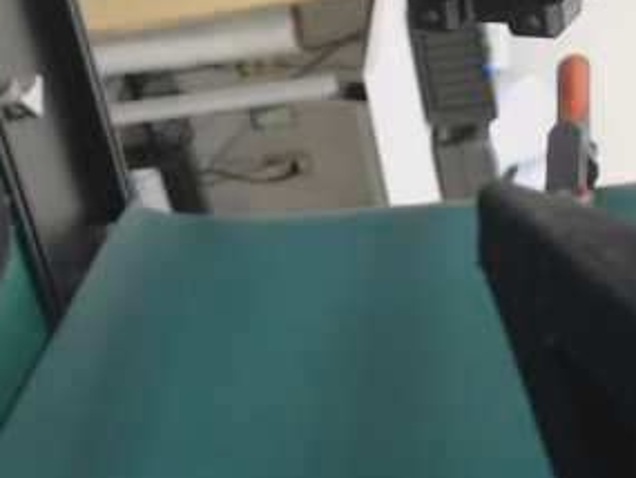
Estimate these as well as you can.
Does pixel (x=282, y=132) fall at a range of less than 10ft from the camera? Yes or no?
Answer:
yes
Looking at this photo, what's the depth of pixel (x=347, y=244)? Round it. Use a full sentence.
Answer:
Pixel (x=347, y=244) has a depth from the camera of 3ft.
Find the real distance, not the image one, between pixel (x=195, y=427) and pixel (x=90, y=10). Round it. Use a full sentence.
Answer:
The vector from pixel (x=195, y=427) to pixel (x=90, y=10) has a length of 4ft.
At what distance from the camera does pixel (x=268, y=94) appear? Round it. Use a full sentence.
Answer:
The distance from the camera to pixel (x=268, y=94) is 6ft.
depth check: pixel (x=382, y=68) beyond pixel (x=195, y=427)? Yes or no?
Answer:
yes
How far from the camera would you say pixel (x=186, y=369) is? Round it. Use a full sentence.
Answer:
The camera sees pixel (x=186, y=369) at a depth of 3ft.
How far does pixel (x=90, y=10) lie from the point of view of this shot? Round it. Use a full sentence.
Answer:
The distance from the camera to pixel (x=90, y=10) comes out to 7ft.
